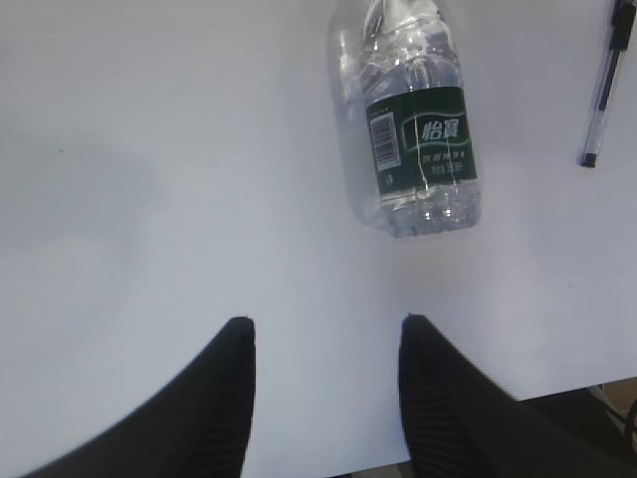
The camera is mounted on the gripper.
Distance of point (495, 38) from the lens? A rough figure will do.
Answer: 34 cm.
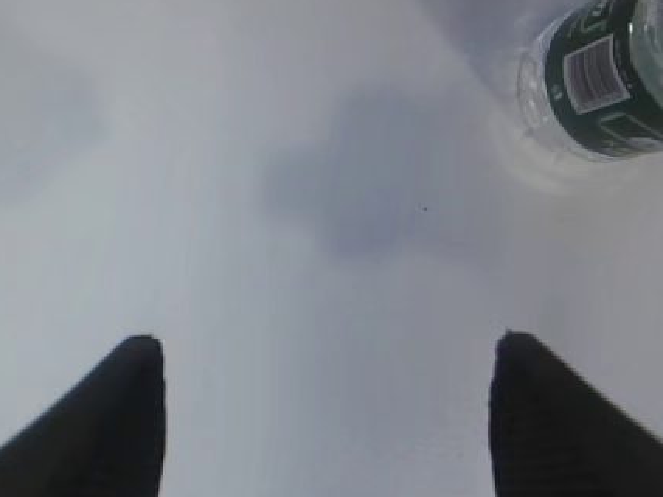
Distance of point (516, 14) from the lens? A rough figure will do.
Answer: 30 cm.
